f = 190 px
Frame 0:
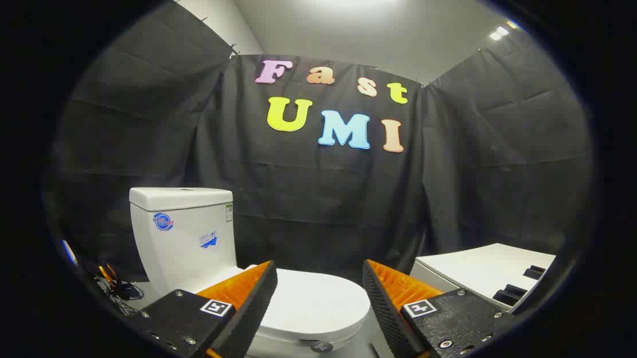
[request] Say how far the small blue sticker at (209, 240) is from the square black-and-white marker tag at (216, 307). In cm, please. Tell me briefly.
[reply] Looks like 48.5 centimeters.
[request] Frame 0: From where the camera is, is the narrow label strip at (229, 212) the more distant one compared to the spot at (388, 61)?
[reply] No
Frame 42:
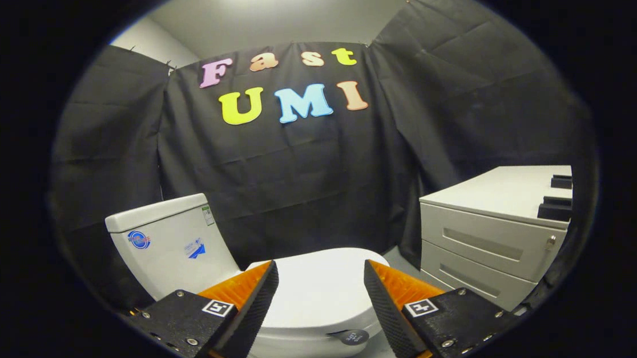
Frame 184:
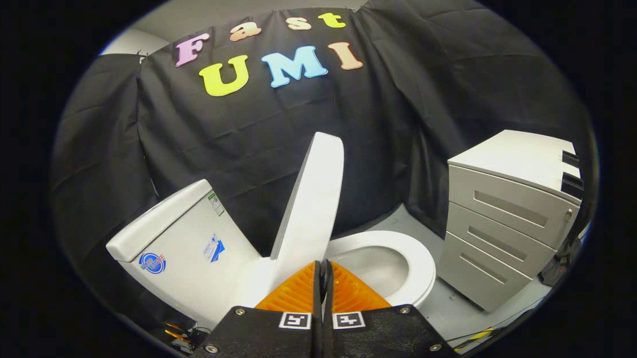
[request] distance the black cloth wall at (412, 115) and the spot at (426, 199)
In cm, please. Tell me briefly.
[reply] approx 61.2 centimeters
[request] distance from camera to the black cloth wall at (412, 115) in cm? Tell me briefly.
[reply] Around 99.5 centimeters.
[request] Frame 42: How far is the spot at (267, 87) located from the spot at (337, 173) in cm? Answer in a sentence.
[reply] It comes to 88.7 centimeters.
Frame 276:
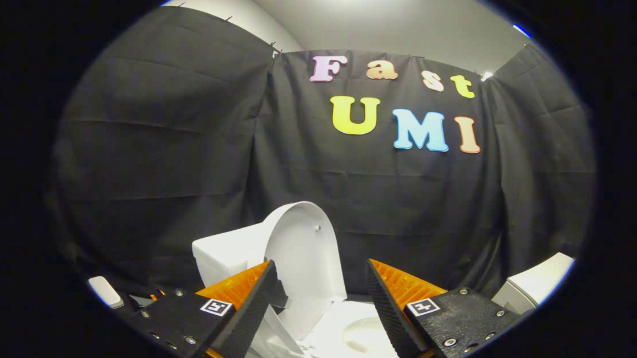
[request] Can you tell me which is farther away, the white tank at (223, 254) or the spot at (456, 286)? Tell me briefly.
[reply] The spot at (456, 286), by depth.
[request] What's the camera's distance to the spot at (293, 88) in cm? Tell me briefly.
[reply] 125.1 centimeters or so.
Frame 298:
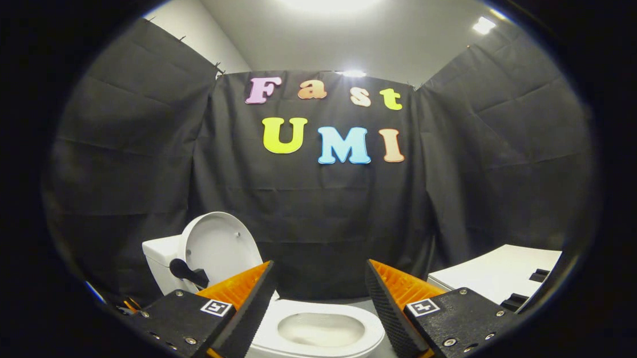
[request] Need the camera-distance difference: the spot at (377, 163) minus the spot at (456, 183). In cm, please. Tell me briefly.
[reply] Around 36.4 centimeters deeper.
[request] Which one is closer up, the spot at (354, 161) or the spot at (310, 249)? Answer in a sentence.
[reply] The spot at (310, 249) is closest.
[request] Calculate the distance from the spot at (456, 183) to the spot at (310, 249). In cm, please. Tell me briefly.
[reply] About 102.7 centimeters apart.
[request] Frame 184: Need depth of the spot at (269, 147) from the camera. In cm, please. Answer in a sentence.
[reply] It's 99.2 centimeters away.
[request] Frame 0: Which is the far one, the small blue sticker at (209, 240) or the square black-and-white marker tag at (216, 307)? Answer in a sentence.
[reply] That would be the small blue sticker.
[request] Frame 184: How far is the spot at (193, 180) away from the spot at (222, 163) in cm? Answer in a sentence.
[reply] I get 21.7 centimeters.
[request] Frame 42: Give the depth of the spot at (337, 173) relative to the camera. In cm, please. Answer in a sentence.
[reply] It's about 113.5 centimeters away.
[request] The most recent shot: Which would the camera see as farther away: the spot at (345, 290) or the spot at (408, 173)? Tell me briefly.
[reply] The spot at (408, 173), I'd say.
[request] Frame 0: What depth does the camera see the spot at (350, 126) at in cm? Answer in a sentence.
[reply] The spot at (350, 126) sits about 131.8 centimeters away.
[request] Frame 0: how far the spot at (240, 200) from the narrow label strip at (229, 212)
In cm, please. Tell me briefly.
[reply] Close to 57.2 centimeters.
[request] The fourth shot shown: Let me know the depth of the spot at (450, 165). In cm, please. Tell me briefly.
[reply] 97.9 centimeters from the camera.
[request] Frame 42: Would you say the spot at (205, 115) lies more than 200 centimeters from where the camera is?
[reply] No
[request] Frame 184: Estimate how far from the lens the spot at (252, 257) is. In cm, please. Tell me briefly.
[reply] Roughly 46.5 centimeters from the viewpoint.
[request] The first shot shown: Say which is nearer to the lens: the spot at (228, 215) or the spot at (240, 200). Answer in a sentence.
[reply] The nearer one is the spot at (228, 215).
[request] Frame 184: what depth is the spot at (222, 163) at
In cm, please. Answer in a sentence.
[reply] I'd estimate 94.5 centimeters.
